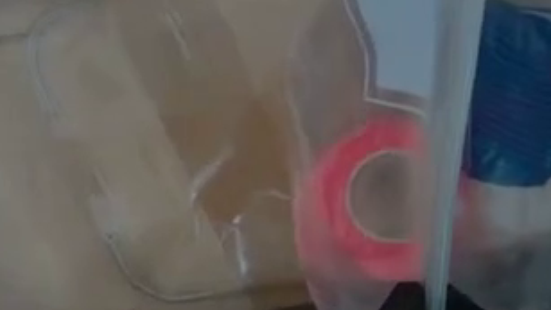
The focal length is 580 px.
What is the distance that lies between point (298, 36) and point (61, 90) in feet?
0.362

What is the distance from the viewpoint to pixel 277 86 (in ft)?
0.830

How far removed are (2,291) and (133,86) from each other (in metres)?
0.145

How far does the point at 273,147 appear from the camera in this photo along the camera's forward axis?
0.863 feet

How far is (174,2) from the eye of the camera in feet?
0.826

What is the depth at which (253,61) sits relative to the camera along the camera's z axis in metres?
0.252

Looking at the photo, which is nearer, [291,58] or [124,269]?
[291,58]

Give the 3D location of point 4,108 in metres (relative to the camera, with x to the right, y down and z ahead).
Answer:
(-0.121, -0.020, 0.288)

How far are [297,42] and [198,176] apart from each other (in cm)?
7.8

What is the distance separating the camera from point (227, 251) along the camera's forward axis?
0.941 feet

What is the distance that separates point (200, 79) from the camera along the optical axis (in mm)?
261

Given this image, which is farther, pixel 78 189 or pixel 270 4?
pixel 78 189

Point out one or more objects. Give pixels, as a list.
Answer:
- bandage [370, 205]

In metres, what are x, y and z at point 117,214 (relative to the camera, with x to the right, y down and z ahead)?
(-0.075, 0.029, 0.294)

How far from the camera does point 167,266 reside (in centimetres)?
29.8

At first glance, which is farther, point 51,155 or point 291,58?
point 51,155

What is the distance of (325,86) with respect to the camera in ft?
0.794

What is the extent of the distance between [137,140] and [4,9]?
0.075 metres
